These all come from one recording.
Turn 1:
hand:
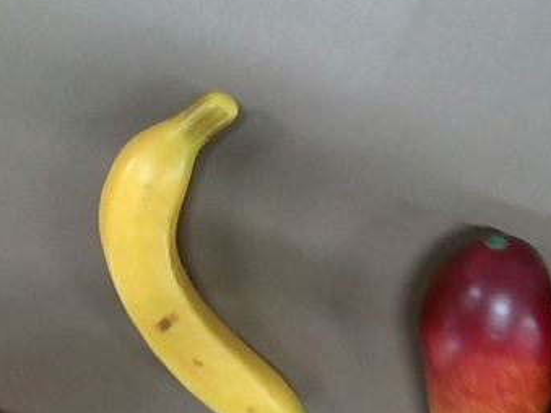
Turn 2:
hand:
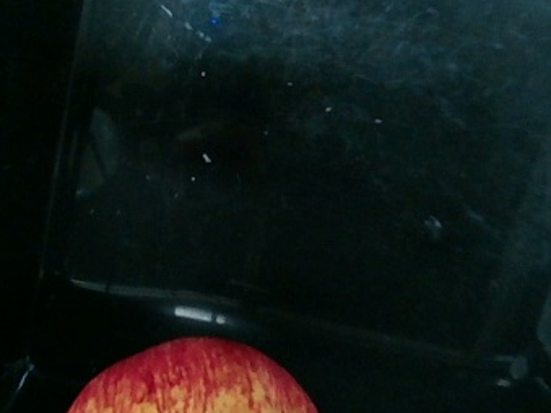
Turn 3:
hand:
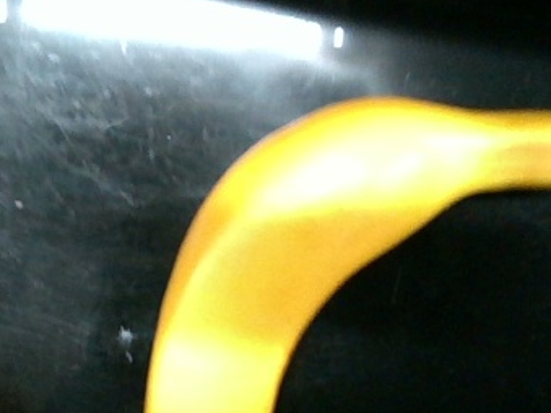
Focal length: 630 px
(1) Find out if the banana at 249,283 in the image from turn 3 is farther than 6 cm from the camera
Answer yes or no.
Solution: Yes
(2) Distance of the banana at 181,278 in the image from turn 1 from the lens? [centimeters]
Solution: 30.7 cm
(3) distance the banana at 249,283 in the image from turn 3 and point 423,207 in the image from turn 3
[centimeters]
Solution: 4.3 cm
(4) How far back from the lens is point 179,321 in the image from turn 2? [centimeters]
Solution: 26.6 cm
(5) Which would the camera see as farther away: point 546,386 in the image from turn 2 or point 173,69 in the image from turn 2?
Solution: Point 546,386 in the image from turn 2
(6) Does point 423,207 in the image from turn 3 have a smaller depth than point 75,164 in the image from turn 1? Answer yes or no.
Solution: Yes
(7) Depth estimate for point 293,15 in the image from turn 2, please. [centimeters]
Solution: 22.7 cm
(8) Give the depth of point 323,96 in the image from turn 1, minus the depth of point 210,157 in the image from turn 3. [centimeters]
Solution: 12.8 cm
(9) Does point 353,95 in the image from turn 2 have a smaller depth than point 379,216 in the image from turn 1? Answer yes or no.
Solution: Yes
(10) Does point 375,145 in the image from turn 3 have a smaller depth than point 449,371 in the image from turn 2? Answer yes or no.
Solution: Yes
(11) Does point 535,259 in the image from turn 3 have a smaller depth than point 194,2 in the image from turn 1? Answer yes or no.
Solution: Yes
